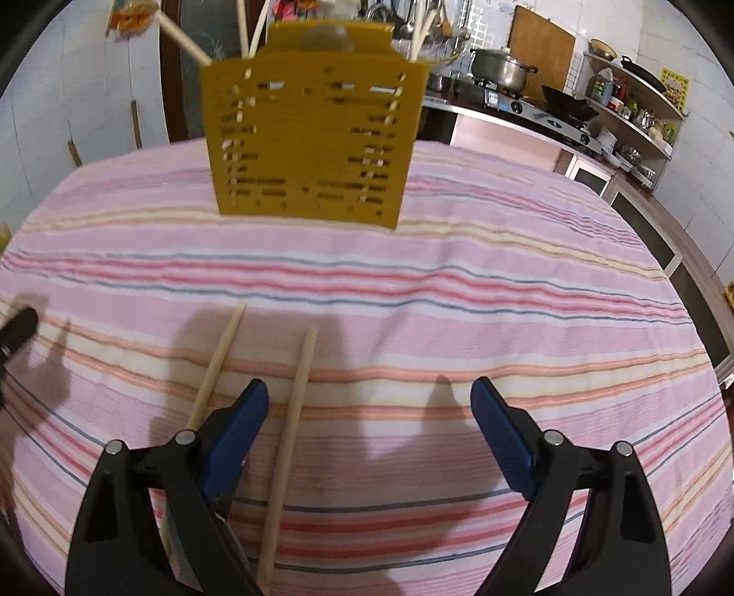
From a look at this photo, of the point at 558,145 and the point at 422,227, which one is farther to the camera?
the point at 558,145

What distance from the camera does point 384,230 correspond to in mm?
211

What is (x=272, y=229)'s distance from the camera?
0.198 meters

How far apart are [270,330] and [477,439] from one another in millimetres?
119

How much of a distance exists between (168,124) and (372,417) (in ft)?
6.147

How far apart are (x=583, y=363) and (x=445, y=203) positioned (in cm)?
18.3

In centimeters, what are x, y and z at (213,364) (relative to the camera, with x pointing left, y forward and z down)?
(7.8, 12.5, 3.2)

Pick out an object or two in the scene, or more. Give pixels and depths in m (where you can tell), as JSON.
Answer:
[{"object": "lidded pot", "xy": [500, 69]}, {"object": "wooden cutting board", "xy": [542, 43]}, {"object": "gas stove", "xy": [533, 112], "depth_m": 0.793}]

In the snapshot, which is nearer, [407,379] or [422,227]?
[407,379]

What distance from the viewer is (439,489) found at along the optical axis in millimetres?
101

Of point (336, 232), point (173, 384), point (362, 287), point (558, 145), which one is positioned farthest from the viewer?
point (558, 145)

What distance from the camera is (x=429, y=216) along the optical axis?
23.0cm

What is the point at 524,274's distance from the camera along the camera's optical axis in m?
0.196

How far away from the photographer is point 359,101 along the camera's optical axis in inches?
5.70

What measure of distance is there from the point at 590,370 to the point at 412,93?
21.5 cm

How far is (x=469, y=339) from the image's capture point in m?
0.154

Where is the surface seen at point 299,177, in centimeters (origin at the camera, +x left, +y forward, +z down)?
(5.0, 18.7, -9.0)

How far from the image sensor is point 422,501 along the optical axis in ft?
0.318
